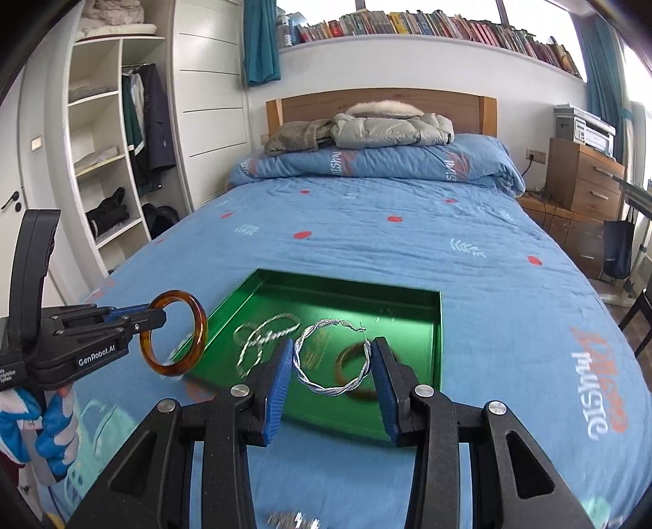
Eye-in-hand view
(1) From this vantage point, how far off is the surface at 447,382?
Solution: The camera is 24.6 cm from the surface at 447,382.
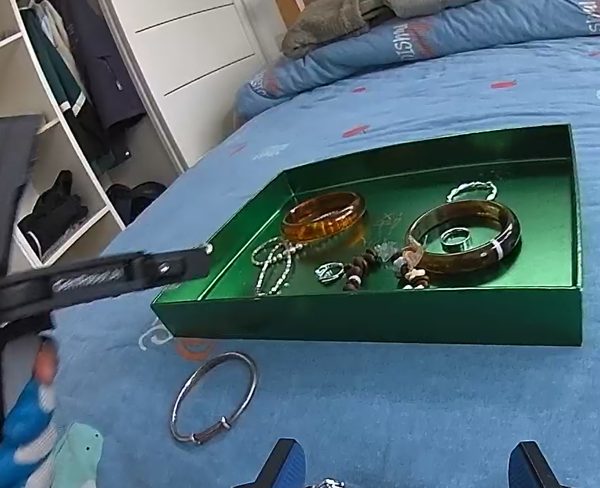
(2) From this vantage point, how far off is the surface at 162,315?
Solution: The camera is 32.4 cm from the surface at 162,315.
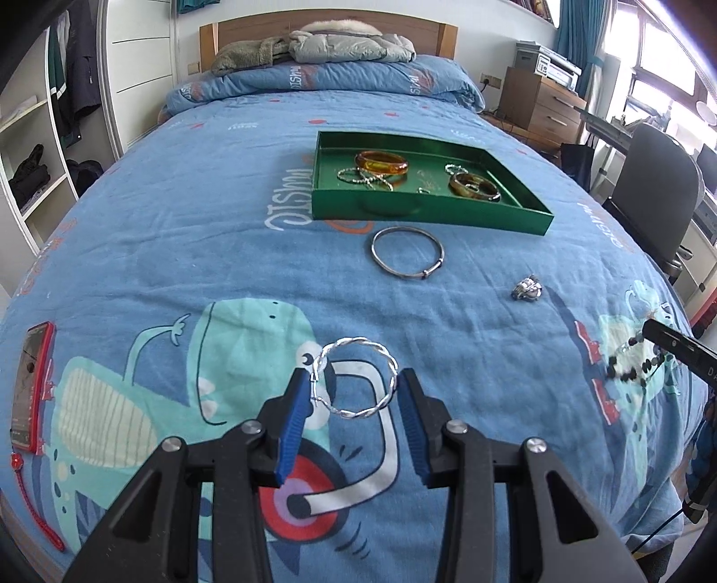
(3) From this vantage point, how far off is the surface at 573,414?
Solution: The camera is 15.6 cm from the surface at 573,414.
